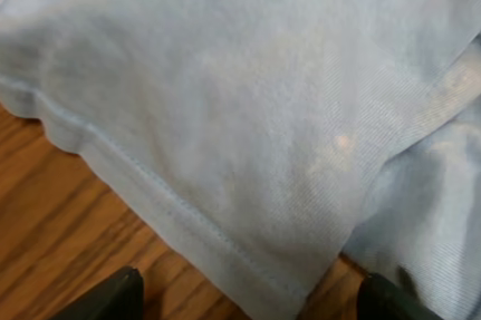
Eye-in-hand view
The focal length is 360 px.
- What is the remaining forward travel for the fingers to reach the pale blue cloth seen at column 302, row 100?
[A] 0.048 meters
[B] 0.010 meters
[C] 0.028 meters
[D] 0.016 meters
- [C] 0.028 meters
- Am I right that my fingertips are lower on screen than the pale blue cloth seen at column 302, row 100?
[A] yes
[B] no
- [A] yes
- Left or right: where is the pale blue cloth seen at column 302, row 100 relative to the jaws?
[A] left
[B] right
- [B] right
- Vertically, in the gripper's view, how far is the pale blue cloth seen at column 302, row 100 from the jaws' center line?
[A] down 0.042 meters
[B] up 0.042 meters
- [B] up 0.042 meters
